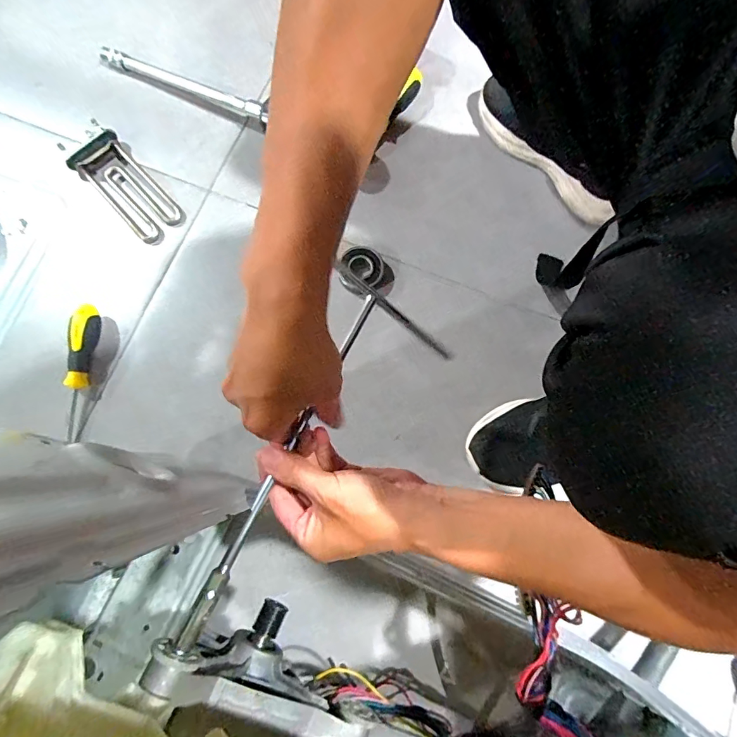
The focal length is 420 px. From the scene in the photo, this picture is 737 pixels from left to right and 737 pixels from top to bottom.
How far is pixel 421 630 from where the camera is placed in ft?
1.529

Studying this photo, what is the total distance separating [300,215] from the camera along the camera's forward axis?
0.188 metres

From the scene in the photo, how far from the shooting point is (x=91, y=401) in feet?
1.667

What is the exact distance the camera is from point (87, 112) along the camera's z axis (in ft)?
1.814

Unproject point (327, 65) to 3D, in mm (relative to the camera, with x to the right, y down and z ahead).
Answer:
(-16, -120, 167)

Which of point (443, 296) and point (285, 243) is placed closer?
point (285, 243)

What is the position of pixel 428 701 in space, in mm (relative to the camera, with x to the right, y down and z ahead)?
(64, 351, 449)

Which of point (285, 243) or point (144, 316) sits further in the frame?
point (144, 316)

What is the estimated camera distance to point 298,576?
0.478 metres

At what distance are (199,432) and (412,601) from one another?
312 millimetres

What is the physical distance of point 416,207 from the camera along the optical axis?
566mm

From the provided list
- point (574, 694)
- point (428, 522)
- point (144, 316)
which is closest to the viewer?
point (428, 522)

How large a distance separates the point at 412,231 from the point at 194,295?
29.6cm

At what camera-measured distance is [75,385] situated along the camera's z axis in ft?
1.625

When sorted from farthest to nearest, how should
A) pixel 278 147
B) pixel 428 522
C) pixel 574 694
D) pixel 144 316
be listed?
pixel 144 316, pixel 574 694, pixel 428 522, pixel 278 147

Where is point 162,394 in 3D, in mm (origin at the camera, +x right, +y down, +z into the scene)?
(-251, 31, 511)

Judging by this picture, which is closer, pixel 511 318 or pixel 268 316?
pixel 268 316

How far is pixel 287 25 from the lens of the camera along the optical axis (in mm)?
169

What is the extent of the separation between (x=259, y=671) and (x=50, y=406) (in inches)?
15.96

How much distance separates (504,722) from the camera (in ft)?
1.464

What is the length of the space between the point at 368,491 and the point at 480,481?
248 millimetres

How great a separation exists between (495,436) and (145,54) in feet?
2.276

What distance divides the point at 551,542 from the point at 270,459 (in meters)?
0.186
